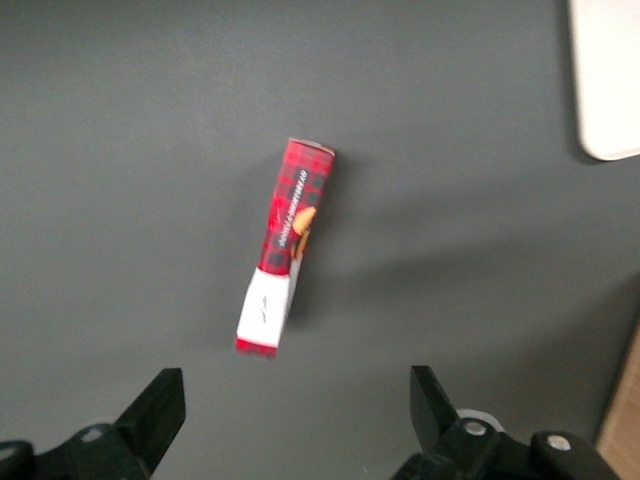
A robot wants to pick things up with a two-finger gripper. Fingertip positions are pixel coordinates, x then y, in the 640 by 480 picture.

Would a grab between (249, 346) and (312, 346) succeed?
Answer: No

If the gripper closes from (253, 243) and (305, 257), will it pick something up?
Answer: Yes

